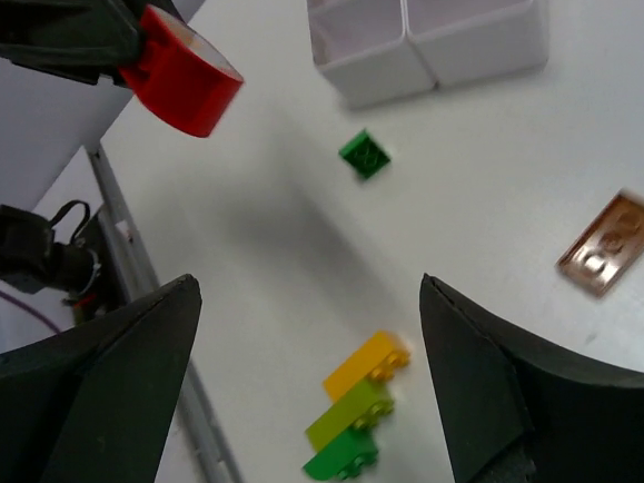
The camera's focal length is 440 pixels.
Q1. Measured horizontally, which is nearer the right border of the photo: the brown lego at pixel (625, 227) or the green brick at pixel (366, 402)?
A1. the brown lego

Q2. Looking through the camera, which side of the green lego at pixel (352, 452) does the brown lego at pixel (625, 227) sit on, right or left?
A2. right

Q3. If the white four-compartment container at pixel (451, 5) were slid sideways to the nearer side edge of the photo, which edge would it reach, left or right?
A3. right

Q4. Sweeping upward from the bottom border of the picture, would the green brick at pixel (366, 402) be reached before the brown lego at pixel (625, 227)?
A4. yes

